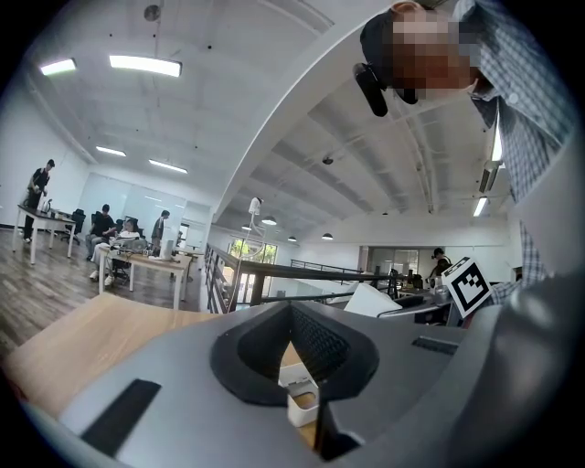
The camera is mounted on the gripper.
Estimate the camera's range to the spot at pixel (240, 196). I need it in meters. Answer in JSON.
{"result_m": 5.580}

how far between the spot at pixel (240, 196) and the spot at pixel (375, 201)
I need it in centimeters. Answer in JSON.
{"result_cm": 535.9}

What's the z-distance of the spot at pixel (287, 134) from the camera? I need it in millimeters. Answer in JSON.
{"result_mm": 2620}

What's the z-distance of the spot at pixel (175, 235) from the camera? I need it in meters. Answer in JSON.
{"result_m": 3.743}

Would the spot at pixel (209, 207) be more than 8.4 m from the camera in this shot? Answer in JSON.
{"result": false}

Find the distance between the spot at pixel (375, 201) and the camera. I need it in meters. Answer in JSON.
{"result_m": 4.605}

